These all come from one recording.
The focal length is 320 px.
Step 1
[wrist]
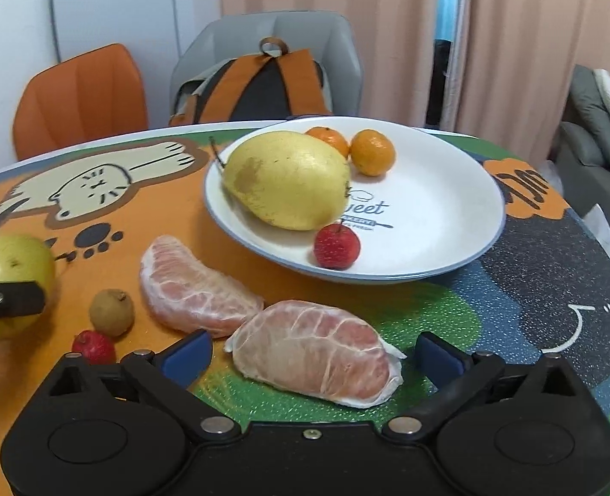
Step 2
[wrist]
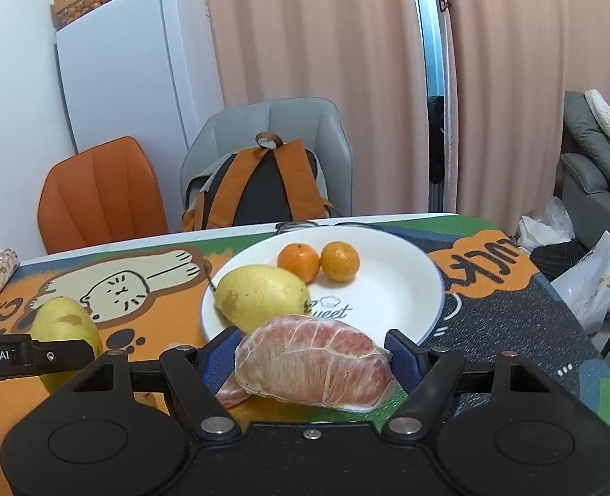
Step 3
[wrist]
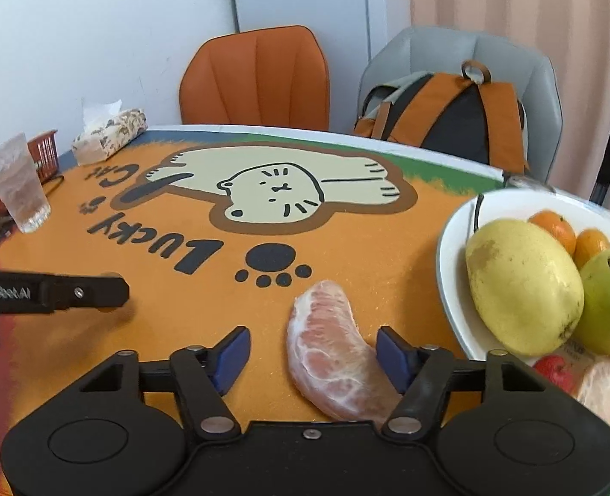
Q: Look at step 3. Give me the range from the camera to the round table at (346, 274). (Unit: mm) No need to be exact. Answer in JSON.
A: {"answer_mm": 214}
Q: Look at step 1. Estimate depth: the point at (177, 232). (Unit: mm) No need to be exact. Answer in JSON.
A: {"answer_mm": 225}
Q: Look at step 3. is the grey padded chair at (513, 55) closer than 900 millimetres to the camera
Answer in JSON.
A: {"answer": true}
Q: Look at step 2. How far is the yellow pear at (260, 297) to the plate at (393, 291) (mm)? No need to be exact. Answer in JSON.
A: {"answer_mm": 128}
